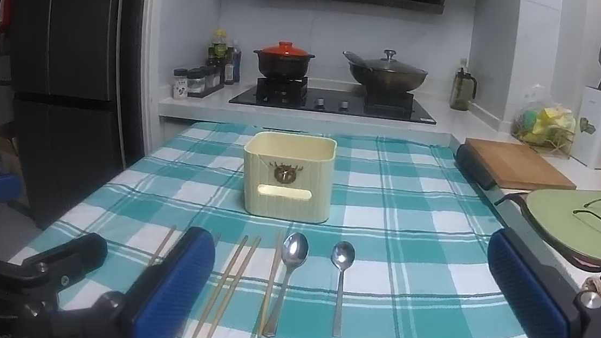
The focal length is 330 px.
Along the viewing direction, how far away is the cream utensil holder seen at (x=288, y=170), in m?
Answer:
roughly 0.550 m
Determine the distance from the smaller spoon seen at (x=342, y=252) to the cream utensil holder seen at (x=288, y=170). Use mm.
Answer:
roughly 165 mm
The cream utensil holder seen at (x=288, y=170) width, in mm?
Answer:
roughly 154 mm
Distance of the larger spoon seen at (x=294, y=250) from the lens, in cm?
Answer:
roughly 47.3 cm
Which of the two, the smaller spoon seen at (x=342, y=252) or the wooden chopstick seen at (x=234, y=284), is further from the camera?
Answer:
the smaller spoon
